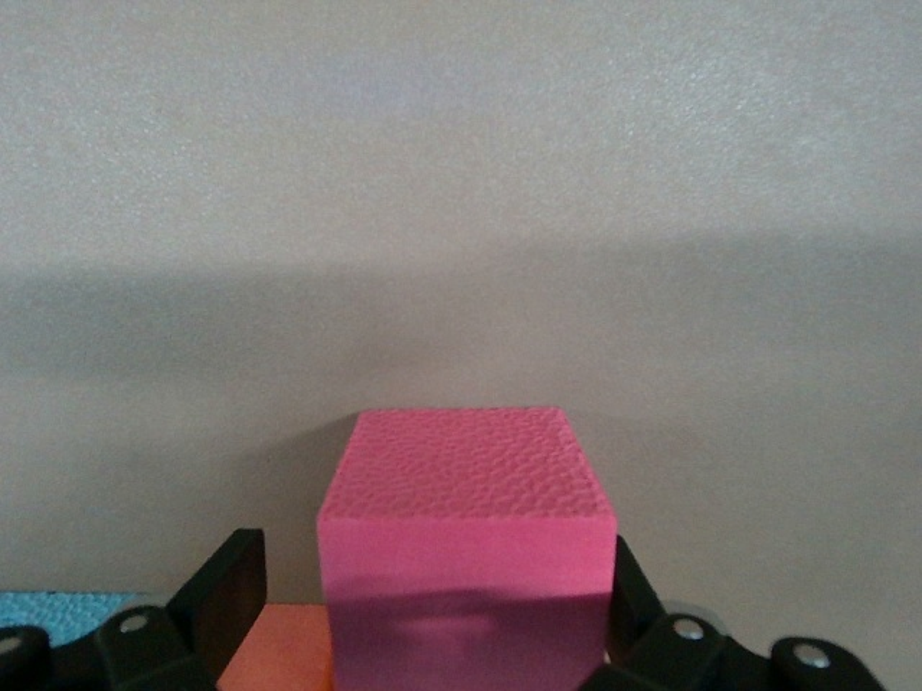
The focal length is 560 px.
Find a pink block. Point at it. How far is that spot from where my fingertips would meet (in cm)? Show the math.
Where the fingertips would meet: at (430, 562), depth ~ 16.4 cm
Pink block: at (466, 524), depth ~ 11.4 cm
Forward = object depth - fingertip depth = 11.4 - 16.4 = -5.0 cm
Right of the fingertips ~ 1.0 cm
Down from the fingertips ~ -2.7 cm
Distance = sqrt(forward**2 + right**2 + down**2) = sqrt((-5.0)**2 + 1.0**2 + (-2.7)**2) = 5.8 cm
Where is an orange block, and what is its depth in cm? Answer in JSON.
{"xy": [283, 655], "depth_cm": 15.9}
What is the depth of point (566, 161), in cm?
14.9
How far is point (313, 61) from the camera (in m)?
0.14
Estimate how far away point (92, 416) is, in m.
0.16
